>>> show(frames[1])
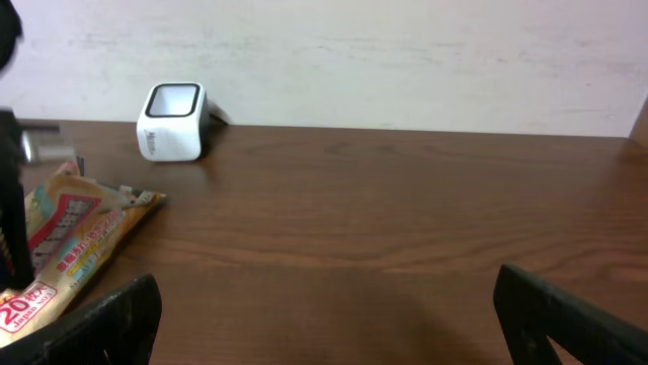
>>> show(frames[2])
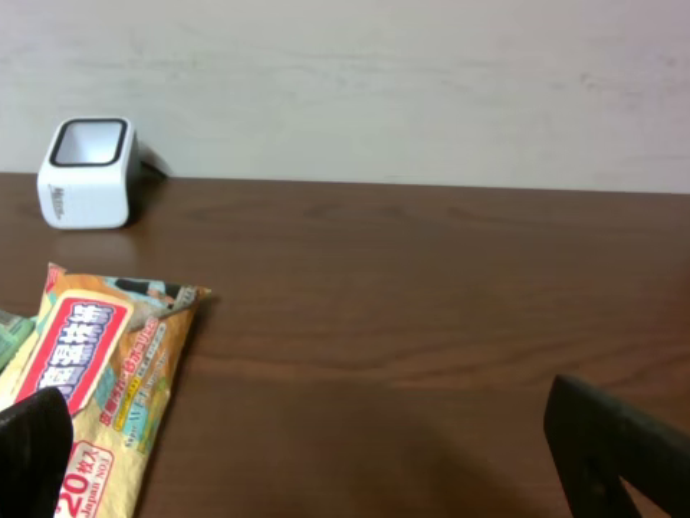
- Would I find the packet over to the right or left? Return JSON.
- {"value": "left"}
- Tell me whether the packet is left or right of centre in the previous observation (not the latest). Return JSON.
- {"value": "left"}
